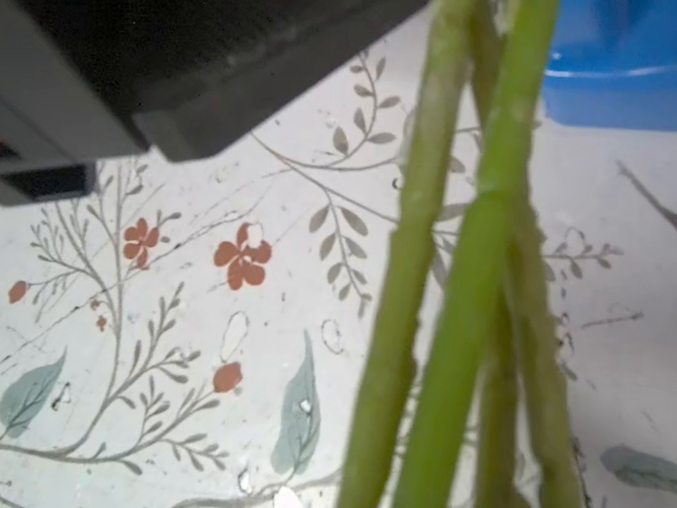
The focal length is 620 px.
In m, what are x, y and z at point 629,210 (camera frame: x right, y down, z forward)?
(0.062, -0.009, 0.123)

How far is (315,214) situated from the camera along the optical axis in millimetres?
160

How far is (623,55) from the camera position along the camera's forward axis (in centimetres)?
10.0

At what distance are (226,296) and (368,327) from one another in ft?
0.140

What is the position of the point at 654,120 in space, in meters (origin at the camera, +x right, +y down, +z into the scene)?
(0.064, -0.025, 0.114)

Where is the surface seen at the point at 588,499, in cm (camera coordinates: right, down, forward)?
(5.3, 4.7, 12.5)

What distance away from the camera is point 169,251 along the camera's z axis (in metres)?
0.183

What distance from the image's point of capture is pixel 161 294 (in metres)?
0.184

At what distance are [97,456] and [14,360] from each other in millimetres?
44

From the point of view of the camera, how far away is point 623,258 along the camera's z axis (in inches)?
4.83

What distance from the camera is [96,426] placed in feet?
0.631

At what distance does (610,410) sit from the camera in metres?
0.123

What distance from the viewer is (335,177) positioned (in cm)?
15.8

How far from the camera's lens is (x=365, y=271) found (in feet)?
0.500

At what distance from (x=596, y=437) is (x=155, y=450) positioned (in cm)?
11.8

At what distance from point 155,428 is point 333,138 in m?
0.089
